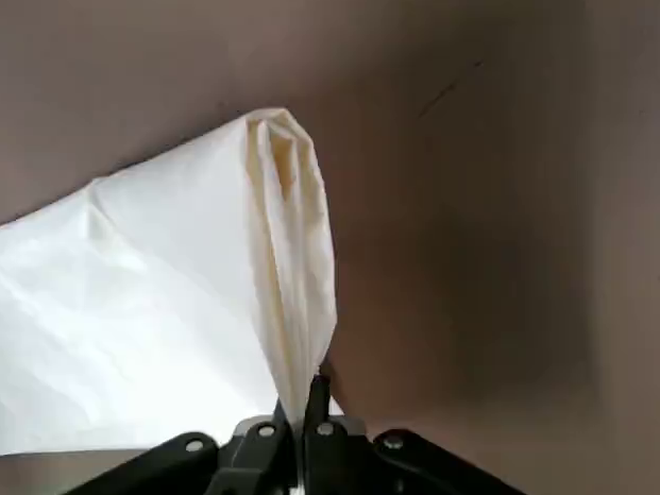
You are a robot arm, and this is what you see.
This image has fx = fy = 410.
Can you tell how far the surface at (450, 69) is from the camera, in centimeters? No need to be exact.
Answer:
The camera is 20 cm from the surface at (450, 69).
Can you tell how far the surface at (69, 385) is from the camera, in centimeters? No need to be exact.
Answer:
The camera is 40 cm from the surface at (69, 385).
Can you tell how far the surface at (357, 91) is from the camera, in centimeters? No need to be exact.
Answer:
The camera is 22 cm from the surface at (357, 91).
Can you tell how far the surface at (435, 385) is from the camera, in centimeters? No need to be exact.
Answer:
The camera is 28 cm from the surface at (435, 385).
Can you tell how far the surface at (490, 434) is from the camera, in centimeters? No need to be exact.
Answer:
The camera is 28 cm from the surface at (490, 434).
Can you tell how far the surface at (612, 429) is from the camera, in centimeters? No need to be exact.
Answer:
The camera is 25 cm from the surface at (612, 429).
